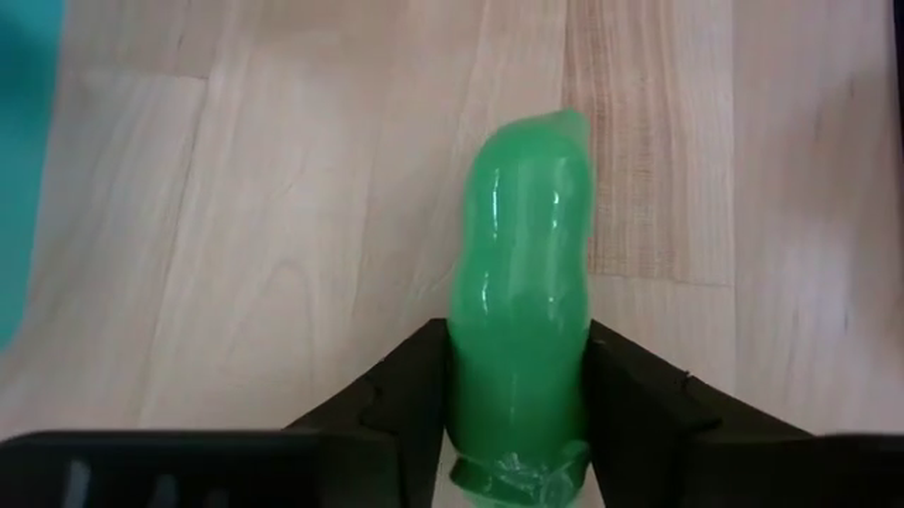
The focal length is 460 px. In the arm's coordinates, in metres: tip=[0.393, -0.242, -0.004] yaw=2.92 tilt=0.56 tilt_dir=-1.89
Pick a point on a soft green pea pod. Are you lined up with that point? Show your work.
Soft green pea pod: pixel (519, 282)
Going straight down, the gripper lands at: (498, 338)
Gap right in the picture ≈ 0.000 m
Gap up in the picture ≈ 0.009 m
Picture right, in the arm's axes = (cos(yaw), sin(yaw)) = (cos(2.92), sin(2.92)) = (-0.976, 0.220)
Picture up, in the arm's axes = (-sin(yaw), cos(yaw)) = (-0.220, -0.976)
Move = gap right × picture right + gap up × picture up = 0.000 × (-0.976, 0.220) + 0.009 × (-0.220, -0.976) = (-0.002, -0.009) m
Target = tip + move = (0.393, -0.242) + (-0.002, -0.009) = (0.391, -0.251) m
Distance to move = √((-0.002)² + (-0.009)²) = 0.009 m
Lined up (within 0.02 m)? 0.009 < 0.02, so yes
